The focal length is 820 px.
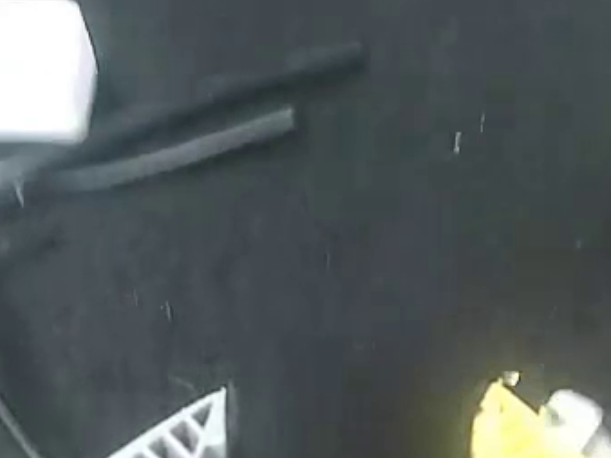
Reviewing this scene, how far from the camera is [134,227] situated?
0.727 ft

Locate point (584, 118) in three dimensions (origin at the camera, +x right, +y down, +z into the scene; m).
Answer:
(0.084, -0.033, 0.248)

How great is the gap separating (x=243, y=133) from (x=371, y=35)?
5.4cm

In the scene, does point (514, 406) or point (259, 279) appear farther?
point (259, 279)

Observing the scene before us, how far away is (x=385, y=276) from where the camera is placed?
220 mm

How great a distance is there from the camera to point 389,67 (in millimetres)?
253

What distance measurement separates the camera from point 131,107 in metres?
0.237

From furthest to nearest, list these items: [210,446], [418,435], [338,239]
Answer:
[338,239]
[418,435]
[210,446]

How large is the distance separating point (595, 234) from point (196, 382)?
0.386ft

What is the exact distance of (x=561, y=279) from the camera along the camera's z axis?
0.222 m

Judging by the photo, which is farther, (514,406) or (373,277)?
(373,277)

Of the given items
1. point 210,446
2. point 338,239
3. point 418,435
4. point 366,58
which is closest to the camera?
point 210,446

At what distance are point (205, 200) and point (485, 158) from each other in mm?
81

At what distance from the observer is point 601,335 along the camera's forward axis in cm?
21.5

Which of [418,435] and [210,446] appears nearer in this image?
[210,446]

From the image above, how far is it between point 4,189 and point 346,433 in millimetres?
109

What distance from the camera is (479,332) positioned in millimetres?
214

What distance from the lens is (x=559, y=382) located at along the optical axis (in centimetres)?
20.8

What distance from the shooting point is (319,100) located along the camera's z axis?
0.245 m

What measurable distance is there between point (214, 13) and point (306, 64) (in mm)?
33

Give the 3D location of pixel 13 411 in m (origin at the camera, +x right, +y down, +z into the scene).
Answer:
(-0.070, 0.044, 0.197)

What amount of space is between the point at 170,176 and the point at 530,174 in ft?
0.336

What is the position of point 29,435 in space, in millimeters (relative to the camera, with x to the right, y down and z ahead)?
(-66, 49, 195)
